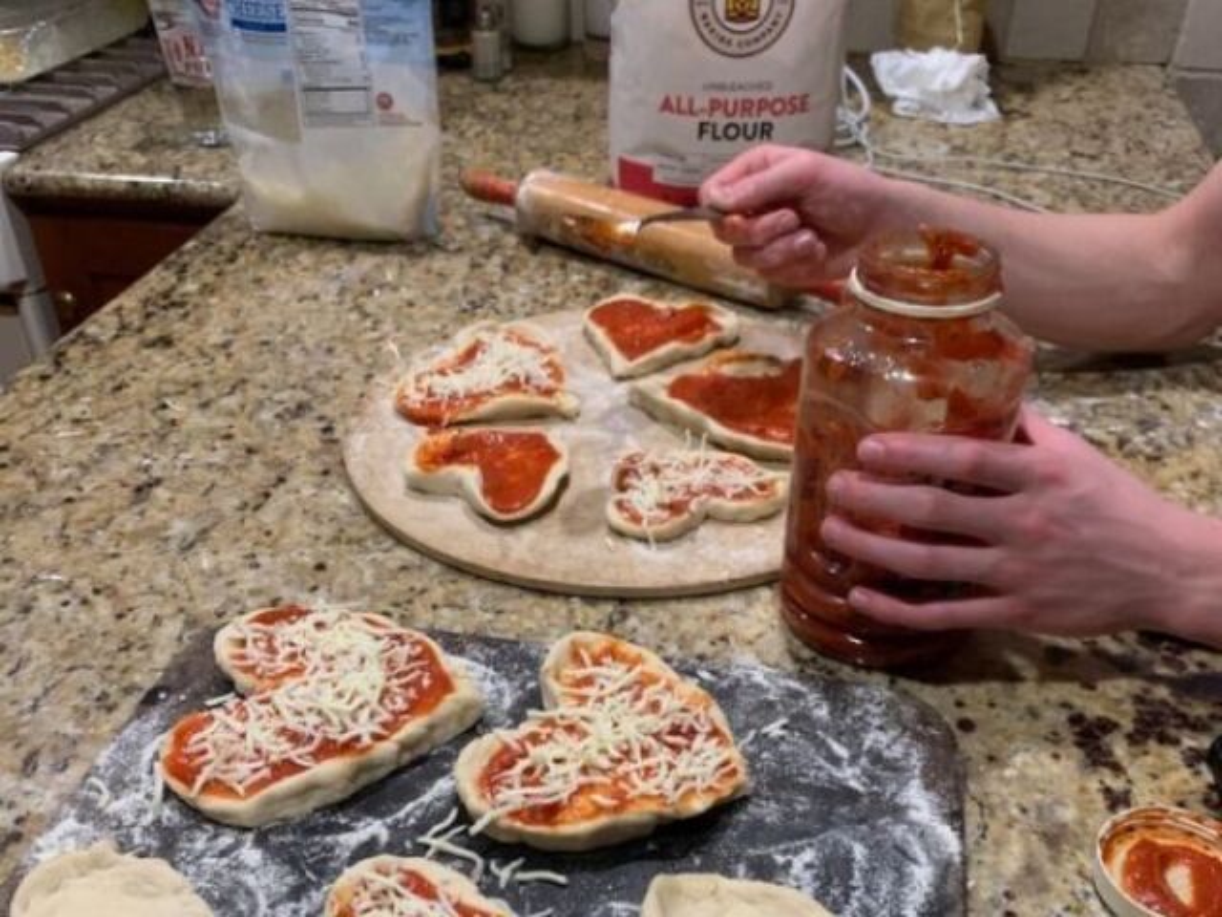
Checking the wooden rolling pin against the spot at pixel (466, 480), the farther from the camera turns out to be the wooden rolling pin.
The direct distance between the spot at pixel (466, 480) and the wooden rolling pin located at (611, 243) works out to 31.8 centimeters.
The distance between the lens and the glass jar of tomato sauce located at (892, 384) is 84.9 centimeters.
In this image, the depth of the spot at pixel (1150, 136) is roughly 153.3 centimeters.
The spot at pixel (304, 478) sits 105.3 centimeters from the camera.
